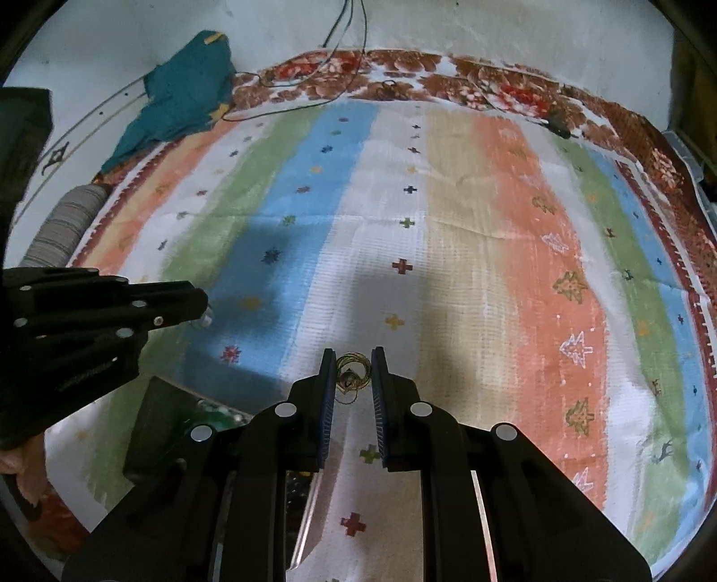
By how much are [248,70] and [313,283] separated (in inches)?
38.60

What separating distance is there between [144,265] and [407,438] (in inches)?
15.76

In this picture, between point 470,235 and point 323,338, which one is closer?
point 323,338

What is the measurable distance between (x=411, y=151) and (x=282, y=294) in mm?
296

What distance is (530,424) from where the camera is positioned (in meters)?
0.18

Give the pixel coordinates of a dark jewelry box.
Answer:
(166, 425)

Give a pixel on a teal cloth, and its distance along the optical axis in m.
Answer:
[183,94], 0.552 m

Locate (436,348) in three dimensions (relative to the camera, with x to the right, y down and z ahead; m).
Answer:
(0.065, 0.046, 0.220)

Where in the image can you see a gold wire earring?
(352, 374)

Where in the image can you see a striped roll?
[62,223]

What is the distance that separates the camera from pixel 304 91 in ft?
1.93

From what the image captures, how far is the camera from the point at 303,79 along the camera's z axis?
0.63 m

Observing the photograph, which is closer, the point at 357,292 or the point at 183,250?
the point at 357,292

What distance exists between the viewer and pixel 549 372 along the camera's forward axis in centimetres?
19.7

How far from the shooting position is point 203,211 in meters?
0.35

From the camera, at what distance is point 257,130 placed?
0.49 meters

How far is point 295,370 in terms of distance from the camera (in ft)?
0.73

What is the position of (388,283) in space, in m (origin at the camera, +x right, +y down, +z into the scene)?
(0.028, -0.009, 0.258)

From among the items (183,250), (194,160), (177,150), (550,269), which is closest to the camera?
(550,269)

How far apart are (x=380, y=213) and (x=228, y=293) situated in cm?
19.0

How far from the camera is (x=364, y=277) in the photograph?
0.26 metres
